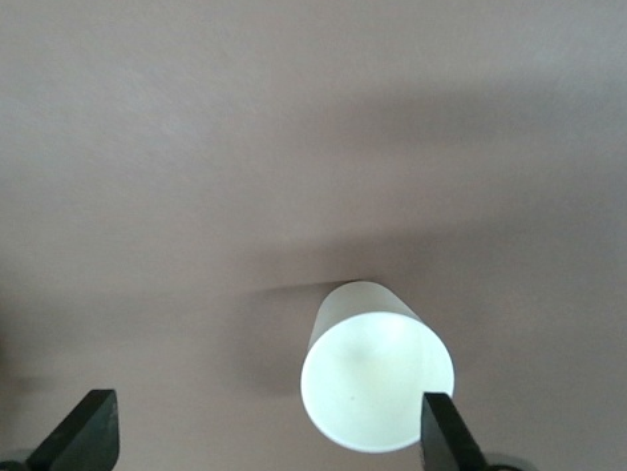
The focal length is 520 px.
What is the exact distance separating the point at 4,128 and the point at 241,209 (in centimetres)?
15.2

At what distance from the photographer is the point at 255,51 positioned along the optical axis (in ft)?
0.987

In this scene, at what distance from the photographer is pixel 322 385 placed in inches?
10.50

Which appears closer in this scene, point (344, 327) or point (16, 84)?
point (344, 327)

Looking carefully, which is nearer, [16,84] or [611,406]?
[16,84]

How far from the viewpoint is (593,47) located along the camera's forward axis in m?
0.305

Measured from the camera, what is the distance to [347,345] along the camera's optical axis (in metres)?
0.275

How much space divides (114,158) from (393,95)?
17.5cm

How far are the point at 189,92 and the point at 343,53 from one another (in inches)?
3.73

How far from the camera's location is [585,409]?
1.180 ft

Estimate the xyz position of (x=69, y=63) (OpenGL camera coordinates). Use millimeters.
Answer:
(-145, 102, -300)

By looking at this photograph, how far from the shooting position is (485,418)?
1.179 ft

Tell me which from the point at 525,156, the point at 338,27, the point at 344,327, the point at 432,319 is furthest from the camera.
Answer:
the point at 432,319

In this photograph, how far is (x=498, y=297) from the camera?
13.37 inches

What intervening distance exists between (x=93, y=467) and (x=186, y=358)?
0.211m

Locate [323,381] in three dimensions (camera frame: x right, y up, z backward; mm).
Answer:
(5, -75, -267)

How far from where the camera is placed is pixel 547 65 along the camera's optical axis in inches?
12.10

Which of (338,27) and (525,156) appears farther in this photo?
(525,156)

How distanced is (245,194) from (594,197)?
0.721ft

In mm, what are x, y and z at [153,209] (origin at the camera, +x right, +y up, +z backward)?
(-101, 16, -321)

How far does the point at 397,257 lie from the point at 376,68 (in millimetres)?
117

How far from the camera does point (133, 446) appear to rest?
358 mm

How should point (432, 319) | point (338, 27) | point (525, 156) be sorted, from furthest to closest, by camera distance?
point (432, 319) > point (525, 156) > point (338, 27)
